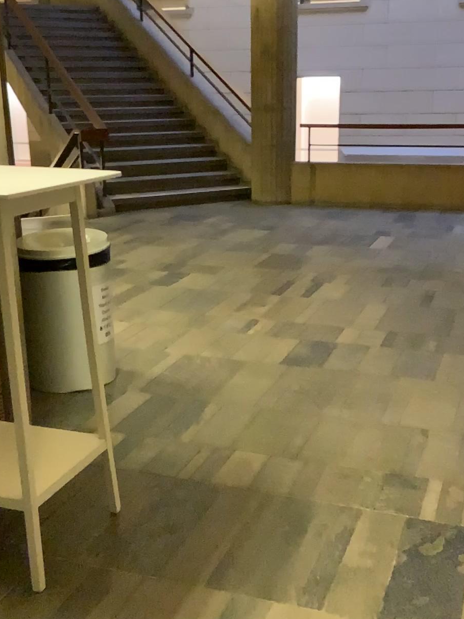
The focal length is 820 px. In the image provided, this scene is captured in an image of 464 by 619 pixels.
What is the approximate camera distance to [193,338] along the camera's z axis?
15.5 feet

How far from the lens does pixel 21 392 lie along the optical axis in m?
2.33

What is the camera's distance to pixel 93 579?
8.07 feet

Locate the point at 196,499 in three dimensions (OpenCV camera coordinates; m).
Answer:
(-0.13, 0.68, 2.93)

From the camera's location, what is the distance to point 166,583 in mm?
2434

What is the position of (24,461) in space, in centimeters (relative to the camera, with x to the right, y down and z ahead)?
(-60, 44, 239)

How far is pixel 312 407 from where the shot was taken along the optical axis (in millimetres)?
3733

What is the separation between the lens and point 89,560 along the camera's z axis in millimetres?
2560

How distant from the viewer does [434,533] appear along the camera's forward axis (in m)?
2.64

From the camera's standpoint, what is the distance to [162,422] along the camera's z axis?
3.58 metres

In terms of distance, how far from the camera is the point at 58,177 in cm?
248

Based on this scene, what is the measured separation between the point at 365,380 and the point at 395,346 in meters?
0.56

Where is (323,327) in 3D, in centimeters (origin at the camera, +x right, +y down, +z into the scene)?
(55, 11, 491)
